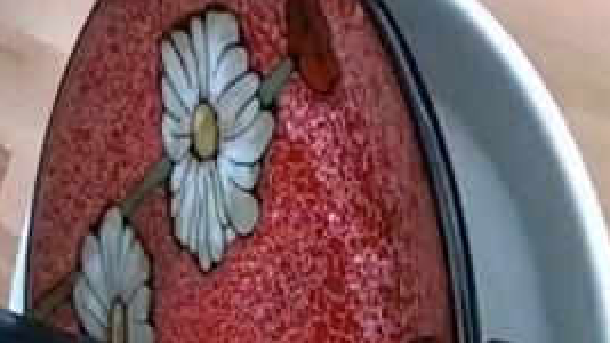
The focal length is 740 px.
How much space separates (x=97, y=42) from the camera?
20.7 centimetres

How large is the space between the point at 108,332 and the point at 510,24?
0.437 feet

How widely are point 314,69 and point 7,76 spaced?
0.283 m

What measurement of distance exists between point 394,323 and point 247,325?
0.043 meters

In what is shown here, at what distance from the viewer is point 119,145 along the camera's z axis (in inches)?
7.86

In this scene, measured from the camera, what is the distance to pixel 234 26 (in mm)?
163

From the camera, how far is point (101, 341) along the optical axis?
0.664 feet

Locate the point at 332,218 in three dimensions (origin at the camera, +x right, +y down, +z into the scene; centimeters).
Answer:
(0.5, 0.9, 13.9)

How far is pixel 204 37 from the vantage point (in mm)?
171

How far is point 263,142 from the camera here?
156 millimetres

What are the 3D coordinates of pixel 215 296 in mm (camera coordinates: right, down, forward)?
(-20, 28, 166)

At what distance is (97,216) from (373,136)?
0.340ft

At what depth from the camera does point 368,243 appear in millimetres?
132

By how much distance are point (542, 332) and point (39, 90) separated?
0.928 ft

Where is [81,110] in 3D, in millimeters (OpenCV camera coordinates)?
(-62, -16, 214)

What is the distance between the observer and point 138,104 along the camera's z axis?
7.60 inches

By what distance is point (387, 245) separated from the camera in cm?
12.8

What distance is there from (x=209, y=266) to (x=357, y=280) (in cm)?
4.8
